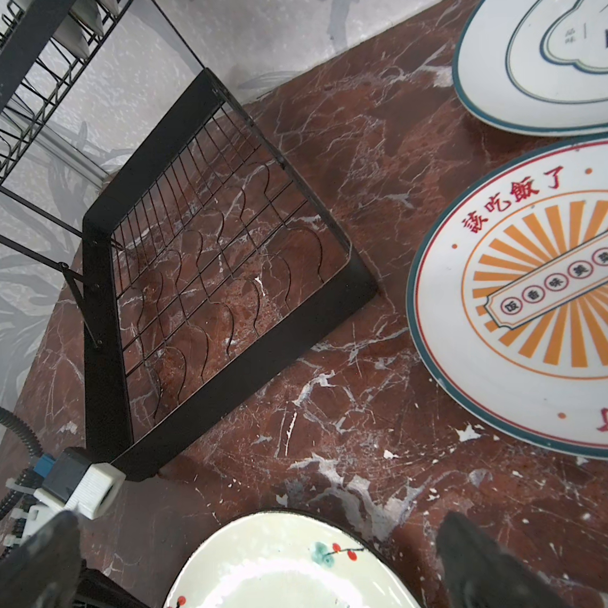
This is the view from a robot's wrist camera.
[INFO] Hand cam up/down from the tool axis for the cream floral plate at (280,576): down
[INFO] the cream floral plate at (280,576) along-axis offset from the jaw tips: 8.6 cm
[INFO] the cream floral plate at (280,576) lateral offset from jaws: 1.6 cm to the right
